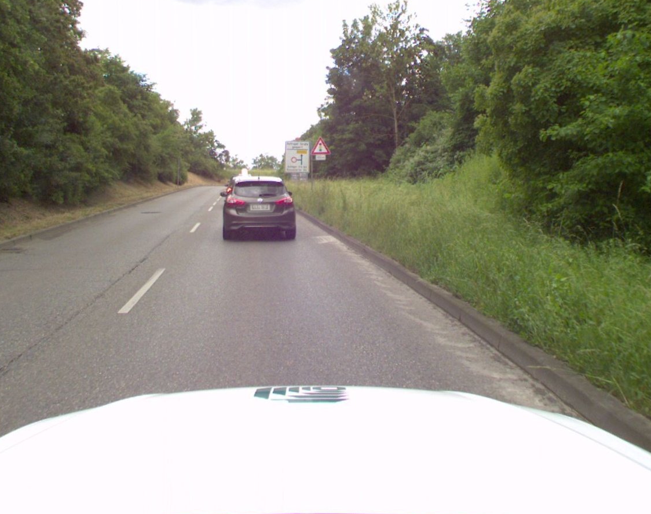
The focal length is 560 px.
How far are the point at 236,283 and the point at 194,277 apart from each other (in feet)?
2.82

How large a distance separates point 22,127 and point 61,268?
887cm

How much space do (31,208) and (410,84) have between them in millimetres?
32077

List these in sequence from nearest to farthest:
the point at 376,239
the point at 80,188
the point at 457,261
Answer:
the point at 457,261
the point at 376,239
the point at 80,188

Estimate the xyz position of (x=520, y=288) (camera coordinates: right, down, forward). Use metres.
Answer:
(1.75, 0.25, 5.30)

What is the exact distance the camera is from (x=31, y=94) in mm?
15881

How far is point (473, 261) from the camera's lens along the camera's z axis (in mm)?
6651

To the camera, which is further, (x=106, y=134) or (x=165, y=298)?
(x=106, y=134)

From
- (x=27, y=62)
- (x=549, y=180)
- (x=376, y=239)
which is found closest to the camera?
(x=549, y=180)

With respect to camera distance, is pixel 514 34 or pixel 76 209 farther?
pixel 76 209

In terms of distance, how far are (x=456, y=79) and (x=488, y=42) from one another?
20.1 metres

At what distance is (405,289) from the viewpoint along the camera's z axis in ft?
25.3

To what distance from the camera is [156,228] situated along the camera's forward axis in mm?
16034

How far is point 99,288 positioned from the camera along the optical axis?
777cm

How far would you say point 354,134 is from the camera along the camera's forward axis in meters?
41.3

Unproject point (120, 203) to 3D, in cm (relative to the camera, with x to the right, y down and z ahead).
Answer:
(-967, -251, 2576)

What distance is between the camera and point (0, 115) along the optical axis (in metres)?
13.8

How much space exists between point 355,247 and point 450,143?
1696 cm

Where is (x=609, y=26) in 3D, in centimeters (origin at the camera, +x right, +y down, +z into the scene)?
(406, -326, 791)

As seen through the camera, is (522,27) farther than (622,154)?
Yes

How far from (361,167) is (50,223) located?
30111mm

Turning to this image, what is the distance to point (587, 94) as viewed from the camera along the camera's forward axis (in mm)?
7592

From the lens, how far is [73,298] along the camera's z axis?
7105 millimetres
